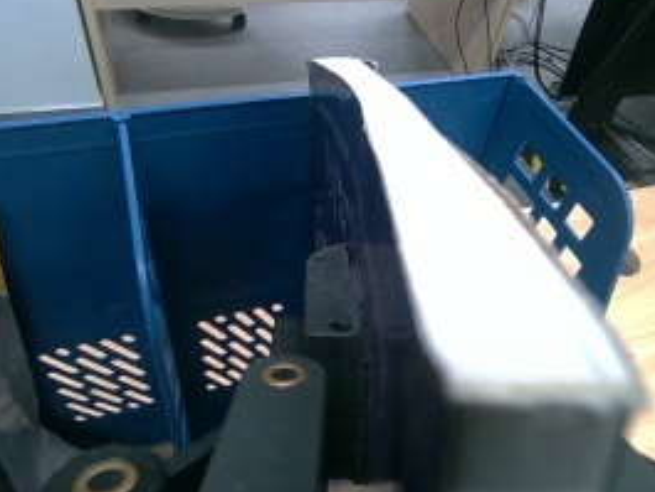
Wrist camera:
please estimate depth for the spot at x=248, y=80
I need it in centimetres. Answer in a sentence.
The estimated depth of the spot at x=248, y=80 from the camera is 174.4 cm.
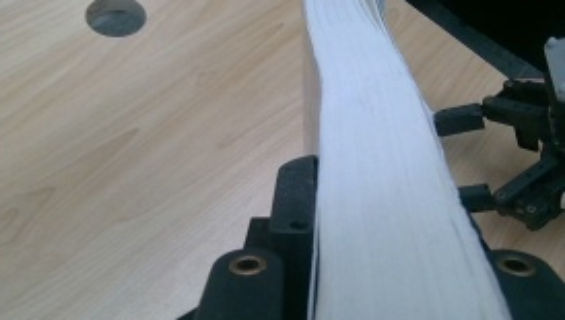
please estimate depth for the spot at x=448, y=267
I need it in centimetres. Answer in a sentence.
The estimated depth of the spot at x=448, y=267 from the camera is 7.0 cm.
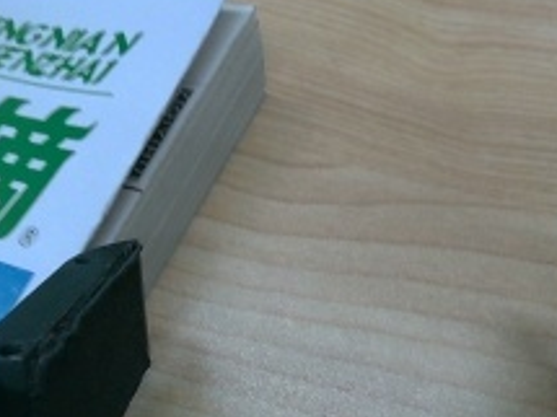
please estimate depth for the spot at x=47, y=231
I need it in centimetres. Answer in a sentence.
The estimated depth of the spot at x=47, y=231 from the camera is 10.1 cm.
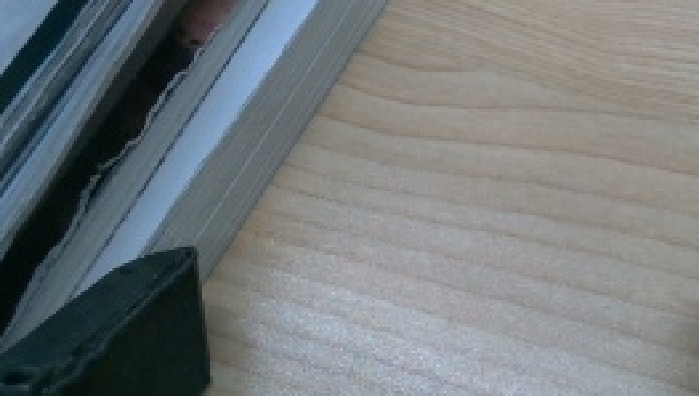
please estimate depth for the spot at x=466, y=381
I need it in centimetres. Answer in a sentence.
The estimated depth of the spot at x=466, y=381 from the camera is 9.4 cm.
